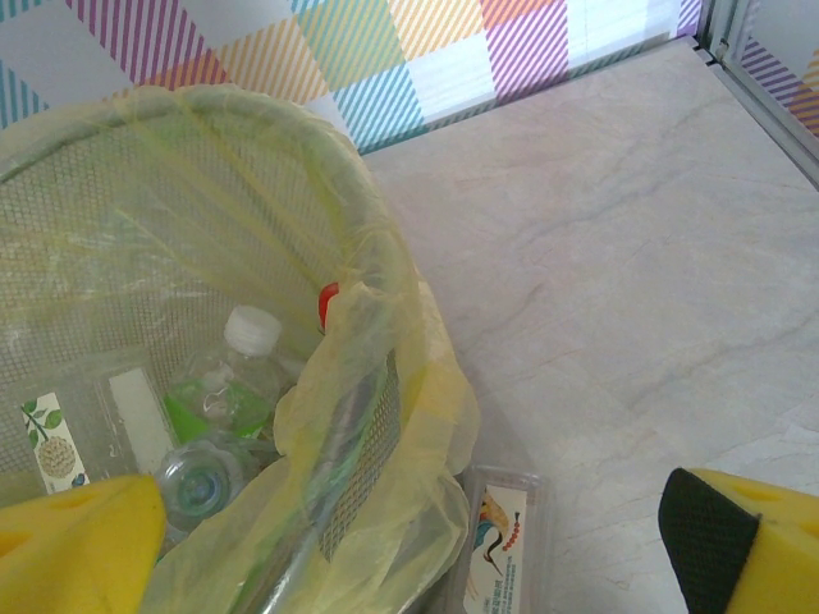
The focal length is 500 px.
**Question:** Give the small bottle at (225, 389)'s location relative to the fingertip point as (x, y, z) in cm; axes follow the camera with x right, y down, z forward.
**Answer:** -11.5, 1.7, 22.8

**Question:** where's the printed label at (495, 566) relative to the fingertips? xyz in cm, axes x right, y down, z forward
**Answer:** 5.3, 11.6, 20.1

